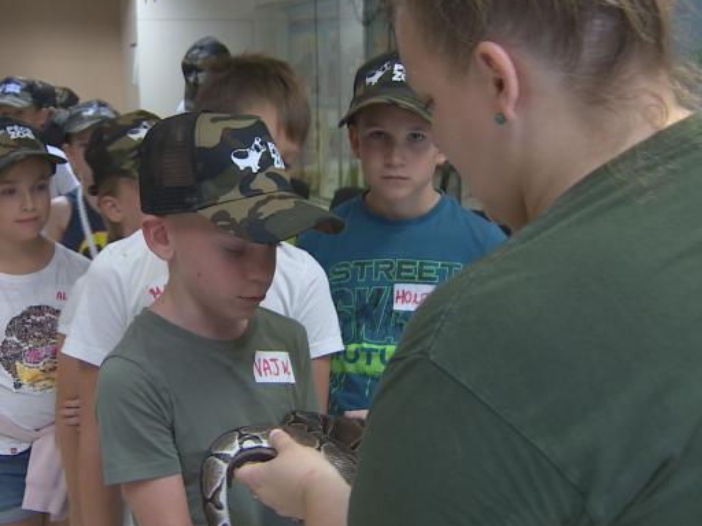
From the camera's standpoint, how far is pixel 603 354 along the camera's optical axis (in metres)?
0.68

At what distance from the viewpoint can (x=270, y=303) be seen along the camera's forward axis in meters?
1.85

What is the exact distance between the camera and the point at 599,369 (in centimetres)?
68

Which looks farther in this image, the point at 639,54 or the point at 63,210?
the point at 63,210

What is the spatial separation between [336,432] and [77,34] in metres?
8.93

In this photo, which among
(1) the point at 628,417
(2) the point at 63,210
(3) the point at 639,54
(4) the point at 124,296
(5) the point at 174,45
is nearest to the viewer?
(1) the point at 628,417

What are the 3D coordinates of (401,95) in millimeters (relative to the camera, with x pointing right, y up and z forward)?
(129, 436, 2087)

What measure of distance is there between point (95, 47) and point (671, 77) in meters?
9.44

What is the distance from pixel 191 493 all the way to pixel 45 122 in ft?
15.3

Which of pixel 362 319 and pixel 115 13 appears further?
pixel 115 13

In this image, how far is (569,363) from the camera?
0.68m

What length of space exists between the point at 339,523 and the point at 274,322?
2.26 feet

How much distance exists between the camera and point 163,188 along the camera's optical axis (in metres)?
1.43

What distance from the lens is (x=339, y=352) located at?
209 cm

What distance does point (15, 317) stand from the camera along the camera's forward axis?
2142 millimetres

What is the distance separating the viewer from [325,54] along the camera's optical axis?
543cm

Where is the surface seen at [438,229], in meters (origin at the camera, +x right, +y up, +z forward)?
(0.24, 0.09, 2.23)

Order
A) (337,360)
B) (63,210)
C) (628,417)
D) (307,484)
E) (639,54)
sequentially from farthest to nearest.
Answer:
(63,210), (337,360), (307,484), (639,54), (628,417)

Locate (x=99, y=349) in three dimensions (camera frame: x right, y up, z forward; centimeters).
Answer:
(-55, -19, 172)

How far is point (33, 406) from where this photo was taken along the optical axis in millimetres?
2139

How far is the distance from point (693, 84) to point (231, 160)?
0.80 metres

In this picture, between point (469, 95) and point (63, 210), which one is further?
point (63, 210)

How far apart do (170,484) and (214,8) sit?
639cm
